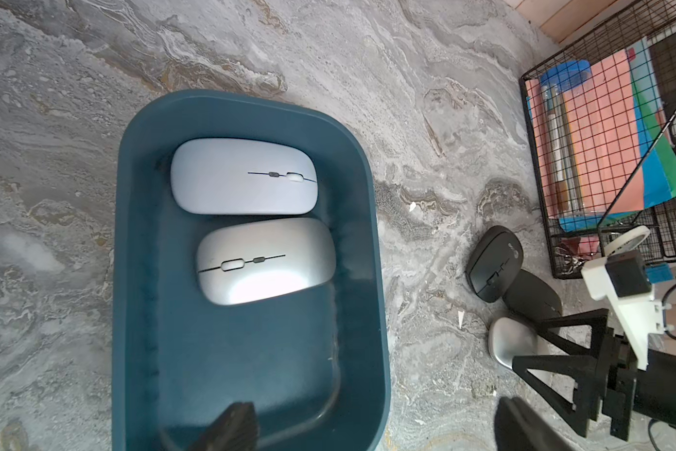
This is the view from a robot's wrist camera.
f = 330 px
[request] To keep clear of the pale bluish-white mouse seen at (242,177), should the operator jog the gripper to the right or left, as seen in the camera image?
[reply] right
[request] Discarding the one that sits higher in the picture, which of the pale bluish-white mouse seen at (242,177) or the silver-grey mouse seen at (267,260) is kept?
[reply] the silver-grey mouse
